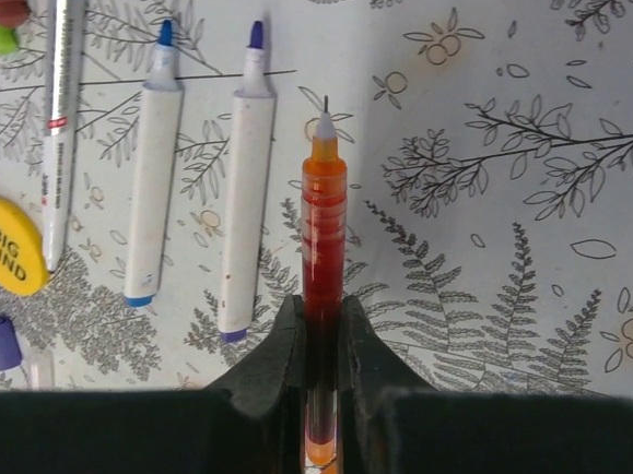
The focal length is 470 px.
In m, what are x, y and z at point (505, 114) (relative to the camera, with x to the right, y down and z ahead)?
(0.048, -0.031, 0.120)

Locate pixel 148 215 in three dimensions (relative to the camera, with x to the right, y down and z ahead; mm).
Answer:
(-63, -8, 177)

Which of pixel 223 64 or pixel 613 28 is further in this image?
pixel 223 64

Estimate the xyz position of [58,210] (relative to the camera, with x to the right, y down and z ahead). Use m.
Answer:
(-0.108, -0.011, 0.199)

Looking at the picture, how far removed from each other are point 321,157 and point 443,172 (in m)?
0.047

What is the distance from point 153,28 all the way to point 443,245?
11.5 cm

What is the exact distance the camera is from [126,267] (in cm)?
18.8

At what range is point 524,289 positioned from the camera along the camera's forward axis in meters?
0.135

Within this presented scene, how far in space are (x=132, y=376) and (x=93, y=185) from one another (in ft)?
0.324

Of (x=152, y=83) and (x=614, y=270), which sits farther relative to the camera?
(x=152, y=83)

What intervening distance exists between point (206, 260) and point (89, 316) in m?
0.087

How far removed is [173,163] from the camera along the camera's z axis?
0.172 m

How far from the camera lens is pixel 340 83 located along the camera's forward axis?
0.135 meters

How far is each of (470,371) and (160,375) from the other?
0.145 m

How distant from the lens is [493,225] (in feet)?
0.432

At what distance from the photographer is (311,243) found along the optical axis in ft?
0.353

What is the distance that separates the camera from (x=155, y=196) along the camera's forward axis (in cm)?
17.4

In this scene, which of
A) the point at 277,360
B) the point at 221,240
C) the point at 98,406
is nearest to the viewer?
the point at 98,406

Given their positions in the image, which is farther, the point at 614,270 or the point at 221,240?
the point at 221,240

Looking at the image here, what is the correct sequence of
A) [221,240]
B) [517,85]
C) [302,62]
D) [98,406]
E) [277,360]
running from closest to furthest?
1. [98,406]
2. [277,360]
3. [517,85]
4. [302,62]
5. [221,240]

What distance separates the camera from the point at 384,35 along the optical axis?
0.125m

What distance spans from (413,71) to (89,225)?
15.2 cm

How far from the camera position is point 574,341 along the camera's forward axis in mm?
134
